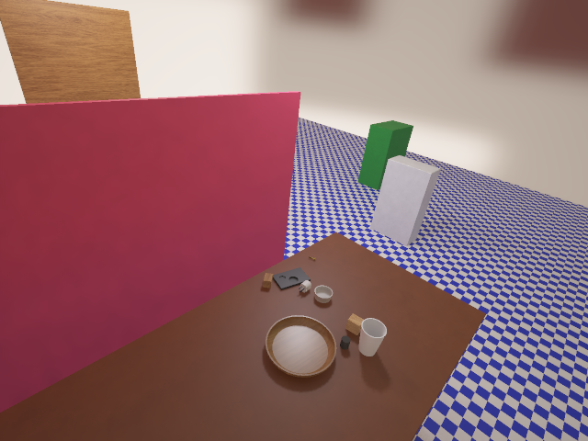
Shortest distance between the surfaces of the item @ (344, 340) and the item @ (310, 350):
0.019 m
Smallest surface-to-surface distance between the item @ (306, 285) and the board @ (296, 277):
0.014 m
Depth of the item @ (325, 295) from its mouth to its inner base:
0.021 m
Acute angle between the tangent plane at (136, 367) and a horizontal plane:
0 deg
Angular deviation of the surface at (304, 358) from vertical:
90 deg
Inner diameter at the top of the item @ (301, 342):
0.197 m
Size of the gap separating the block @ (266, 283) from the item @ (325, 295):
0.155 m
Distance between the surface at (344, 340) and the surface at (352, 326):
0.070 m
